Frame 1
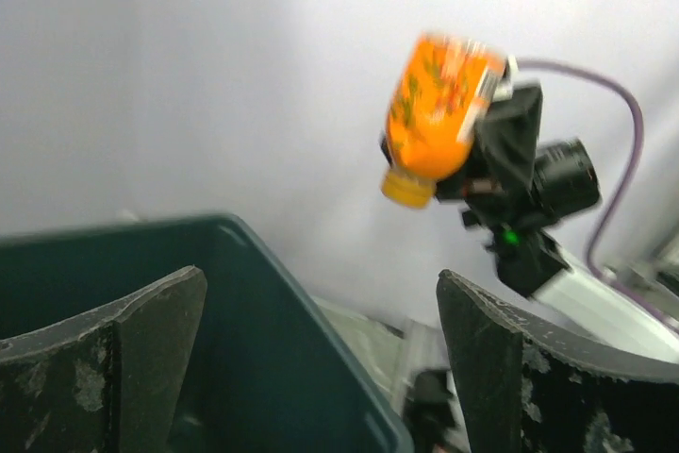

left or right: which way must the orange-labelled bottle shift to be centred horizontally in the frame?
Left
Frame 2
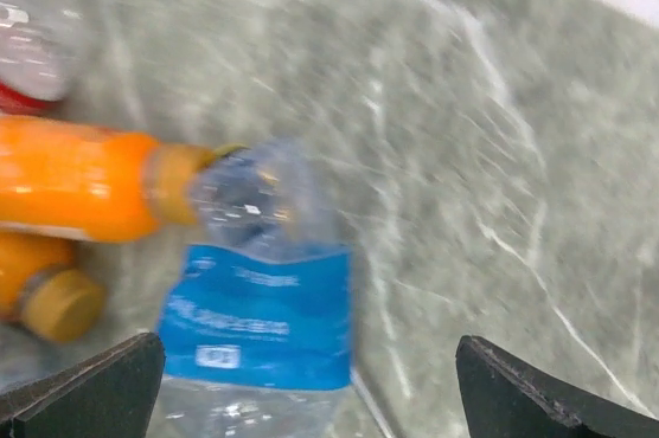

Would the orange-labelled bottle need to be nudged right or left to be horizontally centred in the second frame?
Right
